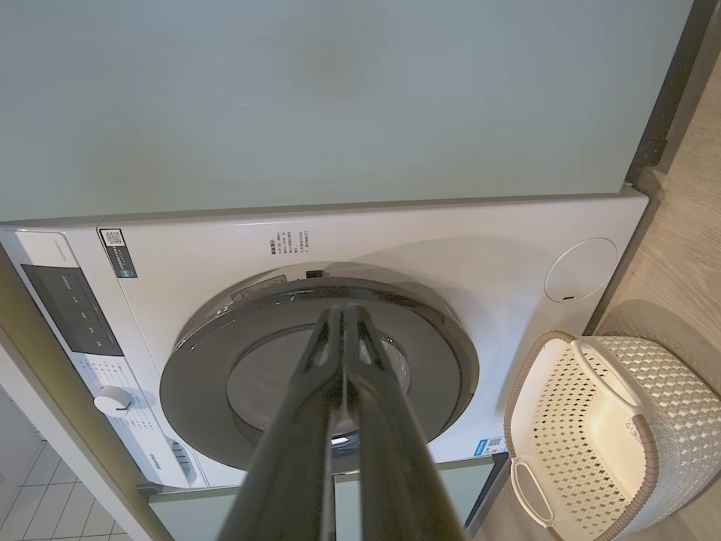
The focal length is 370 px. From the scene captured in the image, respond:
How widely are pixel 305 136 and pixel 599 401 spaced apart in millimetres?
609

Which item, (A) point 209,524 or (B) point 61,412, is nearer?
(B) point 61,412

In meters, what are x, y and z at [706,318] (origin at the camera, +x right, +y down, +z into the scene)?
(0.412, 0.057, 0.437)

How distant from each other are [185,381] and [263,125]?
33.5cm

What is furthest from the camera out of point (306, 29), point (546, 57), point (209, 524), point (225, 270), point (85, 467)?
point (209, 524)

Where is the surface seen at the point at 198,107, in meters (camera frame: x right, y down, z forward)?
(-0.150, -0.151, 0.333)

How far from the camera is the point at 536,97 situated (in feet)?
1.24

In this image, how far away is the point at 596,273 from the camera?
53.1 cm

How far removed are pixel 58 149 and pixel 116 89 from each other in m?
0.08

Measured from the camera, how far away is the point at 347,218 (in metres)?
0.42

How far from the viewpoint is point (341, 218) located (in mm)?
415

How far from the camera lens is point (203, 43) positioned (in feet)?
1.01

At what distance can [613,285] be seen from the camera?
1.851 ft

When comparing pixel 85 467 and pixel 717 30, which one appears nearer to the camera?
pixel 717 30

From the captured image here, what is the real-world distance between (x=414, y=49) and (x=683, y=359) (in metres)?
0.50

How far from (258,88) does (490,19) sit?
0.22 m

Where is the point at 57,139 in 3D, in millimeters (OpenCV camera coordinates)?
(-283, -123, 325)

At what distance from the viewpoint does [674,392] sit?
1.349 ft

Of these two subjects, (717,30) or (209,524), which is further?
(209,524)

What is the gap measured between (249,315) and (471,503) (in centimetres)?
84.4

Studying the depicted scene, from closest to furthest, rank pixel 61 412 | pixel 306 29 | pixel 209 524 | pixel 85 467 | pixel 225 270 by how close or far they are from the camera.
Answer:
pixel 306 29, pixel 225 270, pixel 61 412, pixel 85 467, pixel 209 524

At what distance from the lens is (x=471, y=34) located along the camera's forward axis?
33.9cm

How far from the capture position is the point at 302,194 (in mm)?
396
